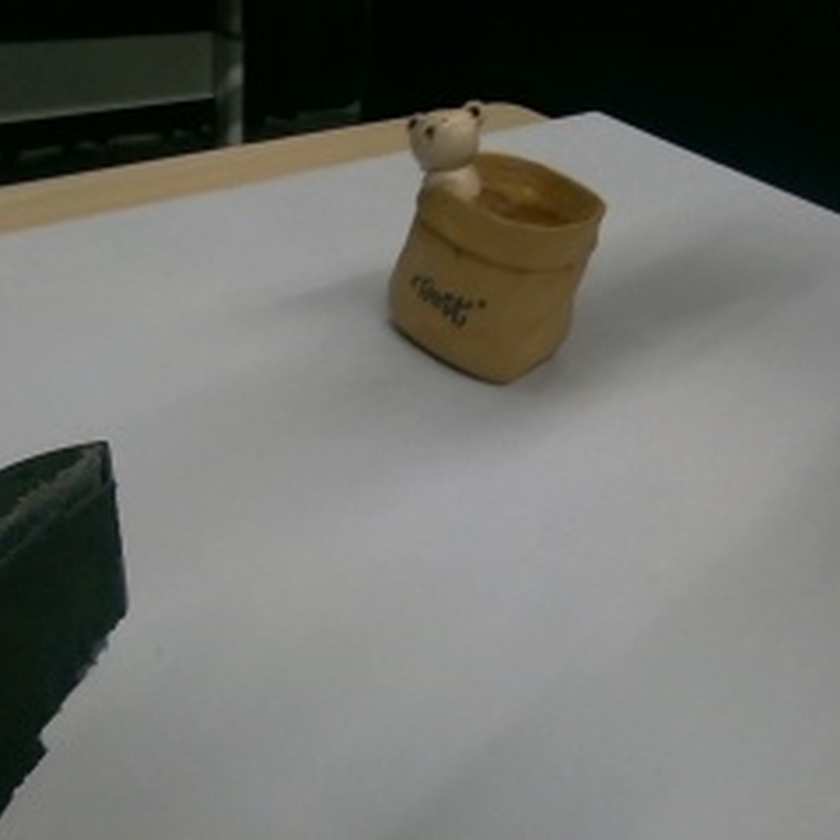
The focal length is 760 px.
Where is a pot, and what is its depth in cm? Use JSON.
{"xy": [488, 267], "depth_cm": 30.6}
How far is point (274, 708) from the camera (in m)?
0.209
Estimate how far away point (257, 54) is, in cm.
215.3
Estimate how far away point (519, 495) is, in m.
0.291
